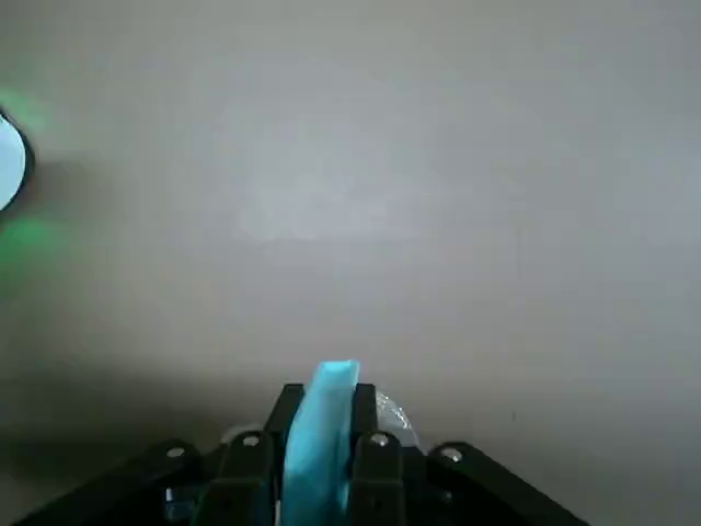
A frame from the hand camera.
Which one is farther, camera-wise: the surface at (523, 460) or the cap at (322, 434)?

The surface at (523, 460) is the farther one.

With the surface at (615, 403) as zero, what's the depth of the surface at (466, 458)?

My estimate is -31.5 cm.

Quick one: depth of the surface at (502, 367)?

That's 43.8 cm.

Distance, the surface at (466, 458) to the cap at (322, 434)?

They're about 4.6 cm apart.

